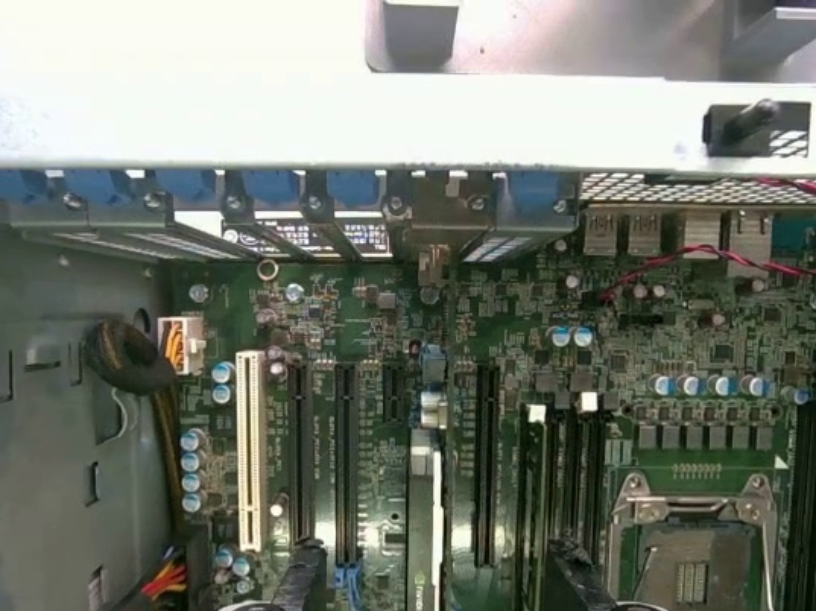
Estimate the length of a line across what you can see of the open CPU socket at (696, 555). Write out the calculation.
Actual size ≈ 7.4 cm
Edges: (608, 553), (773, 557)
Size in the image = √((773 - 608)² + (557 - 553)²) = 165 px
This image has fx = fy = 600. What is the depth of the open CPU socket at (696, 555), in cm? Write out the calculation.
Depth = focal length × actual size / size in the image = 600 × 7.4 / 165 = 26.9 cm
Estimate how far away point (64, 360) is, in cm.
19.0
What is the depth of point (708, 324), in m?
0.26
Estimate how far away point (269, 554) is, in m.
0.27
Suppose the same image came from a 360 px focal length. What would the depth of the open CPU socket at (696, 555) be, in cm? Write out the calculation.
Depth = focal length × actual size / size in the image = 360 × 7.4 / 165 = 16.1 cm
